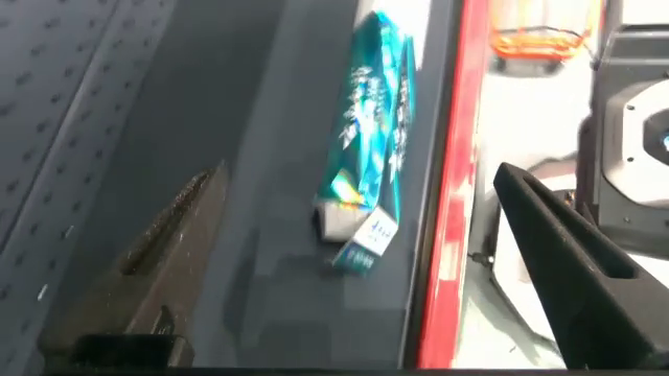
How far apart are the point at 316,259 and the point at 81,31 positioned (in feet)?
0.874

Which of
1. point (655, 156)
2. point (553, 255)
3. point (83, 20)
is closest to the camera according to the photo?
point (553, 255)

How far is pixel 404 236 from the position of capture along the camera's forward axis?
0.732 ft

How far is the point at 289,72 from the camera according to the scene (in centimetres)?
29.2

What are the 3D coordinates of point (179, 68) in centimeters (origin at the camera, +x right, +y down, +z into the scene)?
(-15.1, -12.2, 33.2)

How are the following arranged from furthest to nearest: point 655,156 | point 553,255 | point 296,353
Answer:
point 655,156 → point 296,353 → point 553,255

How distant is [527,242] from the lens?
105 millimetres

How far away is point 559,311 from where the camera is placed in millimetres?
90

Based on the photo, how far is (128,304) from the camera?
0.229ft

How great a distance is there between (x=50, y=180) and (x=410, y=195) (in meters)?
0.280

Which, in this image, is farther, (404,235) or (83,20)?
(83,20)

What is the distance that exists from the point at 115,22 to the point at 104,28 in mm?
14

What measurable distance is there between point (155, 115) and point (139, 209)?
9.3 cm

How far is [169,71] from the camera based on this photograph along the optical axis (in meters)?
0.335

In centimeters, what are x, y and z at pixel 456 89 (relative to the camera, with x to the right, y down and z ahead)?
(9.0, -7.7, 25.1)

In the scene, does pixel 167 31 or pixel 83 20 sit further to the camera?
pixel 167 31

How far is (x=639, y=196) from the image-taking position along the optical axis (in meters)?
0.341

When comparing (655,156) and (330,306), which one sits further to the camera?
(655,156)

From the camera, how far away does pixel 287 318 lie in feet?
0.738

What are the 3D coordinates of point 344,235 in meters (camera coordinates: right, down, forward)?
(0.007, 0.027, 0.221)

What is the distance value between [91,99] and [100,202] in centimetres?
8.9

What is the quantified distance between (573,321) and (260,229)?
202 millimetres

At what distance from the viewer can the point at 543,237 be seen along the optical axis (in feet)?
0.317
